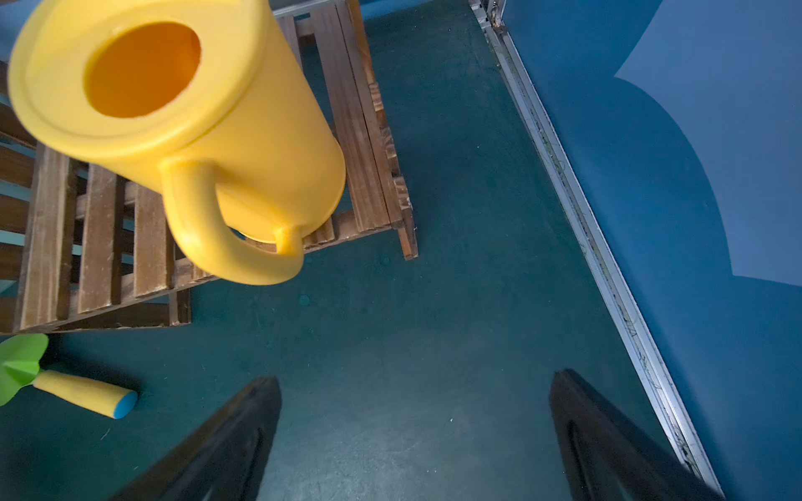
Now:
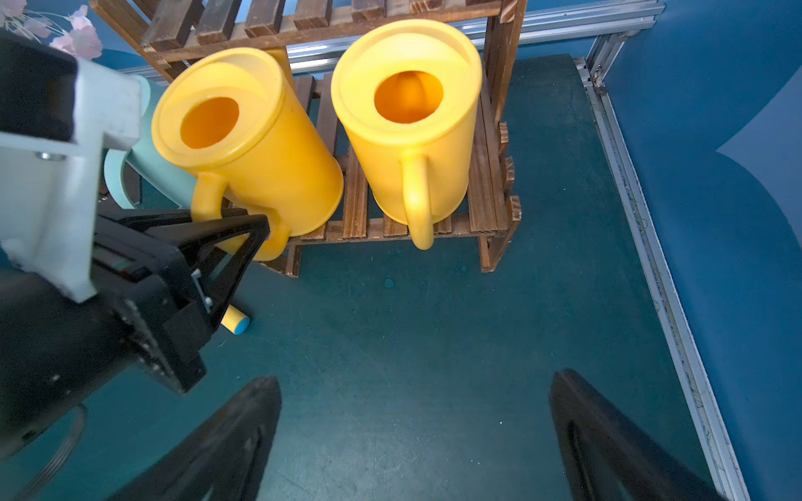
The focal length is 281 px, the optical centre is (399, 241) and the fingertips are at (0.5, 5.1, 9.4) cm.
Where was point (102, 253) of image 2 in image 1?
out of view
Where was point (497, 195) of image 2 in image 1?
[385, 179]
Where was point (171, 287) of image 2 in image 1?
out of view
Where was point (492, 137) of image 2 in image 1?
[369, 105]
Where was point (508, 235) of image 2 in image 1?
[407, 224]
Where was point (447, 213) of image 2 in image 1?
[325, 216]
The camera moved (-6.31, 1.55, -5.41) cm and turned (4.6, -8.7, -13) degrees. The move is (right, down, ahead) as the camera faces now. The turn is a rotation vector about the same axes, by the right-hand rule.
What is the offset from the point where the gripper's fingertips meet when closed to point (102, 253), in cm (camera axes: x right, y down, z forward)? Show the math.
Match in image 1: out of view, so can't triangulate
Depth by eye ≈ 12.9 cm
Right of the camera = (x - centre x) * depth / focal length = (102 - 399) * 12.9 / 281 = -13.6 cm
Down from the camera = (y - centre y) * depth / focal length = (253 - 241) * 12.9 / 281 = 0.6 cm
Offset = (right, down, depth) - fingertips = (-13.6, 0.6, 12.9) - (0.5, 5.1, 9.4) = (-14.1, -4.5, 3.5) cm
Would closing now pinch that exact spot? no
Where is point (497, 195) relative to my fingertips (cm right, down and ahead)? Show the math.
Match in image 1: (385, 179)
Lens distortion: small
Corrected for the turn = (385, 179) rotated by (-4.6, 8.7, 13) degrees = (439, 205)
Disparity in x = 439 - 497 = -58 px
Pixels from centre = 439 - 399 = 40 px
Depth = (focal length * move right - pixels from centre * move ahead) / disparity = (281 * (-6.31) - 40 * (-5.41)) / (-58) = (-1773.11 - (-216.4)) / (-58) = -1556.71 / (-58) = 26.8 cm
Right of the camera ≈ 9.3 cm
Down from the camera ≈ -4.1 cm
Offset = (right, down, depth) - fingertips = (9.3, -4.1, 26.8) - (0.5, 5.1, 9.4) = (8.8, -9.2, 17.4) cm
Would closing now pinch that exact spot? no
